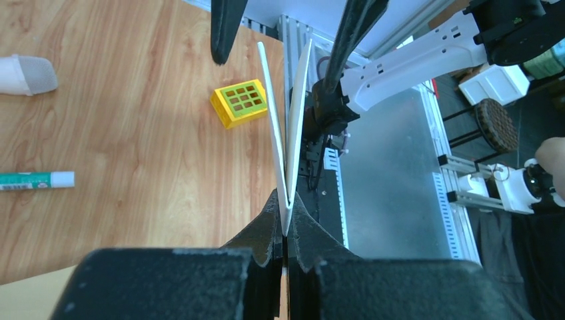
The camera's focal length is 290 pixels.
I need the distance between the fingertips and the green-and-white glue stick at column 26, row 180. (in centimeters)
I estimate 35.1 cm.
